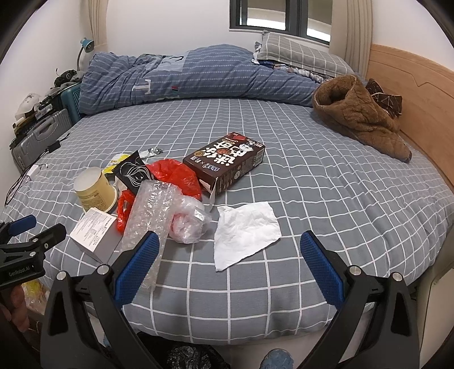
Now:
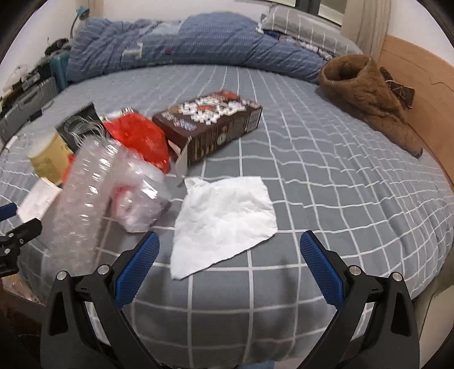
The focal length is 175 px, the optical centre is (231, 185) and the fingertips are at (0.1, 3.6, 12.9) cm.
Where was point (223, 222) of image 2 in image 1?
[246, 233]
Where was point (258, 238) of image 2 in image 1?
[269, 241]
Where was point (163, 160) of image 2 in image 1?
[197, 193]
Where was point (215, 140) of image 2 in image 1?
[232, 176]
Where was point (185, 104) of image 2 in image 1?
[207, 149]
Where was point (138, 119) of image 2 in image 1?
[175, 164]
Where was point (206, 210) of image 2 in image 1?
[234, 226]
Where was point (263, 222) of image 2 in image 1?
[272, 231]
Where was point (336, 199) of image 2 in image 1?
[326, 211]
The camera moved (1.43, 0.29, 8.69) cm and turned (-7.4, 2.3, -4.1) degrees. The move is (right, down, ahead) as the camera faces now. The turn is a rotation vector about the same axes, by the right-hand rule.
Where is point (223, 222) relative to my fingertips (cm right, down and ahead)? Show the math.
Match in image 1: (246, 233)
Lens distortion: small
Corrected for the turn = (246, 233) rotated by (7.4, -2.3, 4.1) degrees = (236, 210)
Shift in x = 236 - 223 = 13 px
Pixels from centre = 236 - 231 = 5 px
Depth = (focal length × move right - pixels from centre × move ahead) / shift = (175 × 1.43 - 5 × 8.69) / 13 = (250.25 - 43.45) / 13 = 206.8 / 13 = 15.9 cm
Right of the camera = (x - centre x) × depth / focal length = (223 - 231) × 15.9 / 175 = -0.7 cm
Down from the camera = (y - centre y) × depth / focal length = (222 - 185) × 15.9 / 175 = 3.4 cm
From the fingertips = (right, down, depth) - fingertips = (-0.7, 3.4, 15.9) - (0.1, 3.6, 12.9) = (-0.8, -0.2, 3.0) cm
Is that point where the fingertips would close? no
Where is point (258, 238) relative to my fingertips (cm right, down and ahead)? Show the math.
Match in image 1: (269, 241)
Lens distortion: too large to triangulate
Estimated depth ≈ 14.9 cm
Right of the camera ≈ 2.4 cm
Down from the camera ≈ 4.7 cm
From the fingertips = (right, down, depth) - fingertips = (2.4, 4.7, 14.9) - (0.1, 3.6, 12.9) = (2.3, 1.1, 2.0) cm
Is that point where the fingertips would close? no
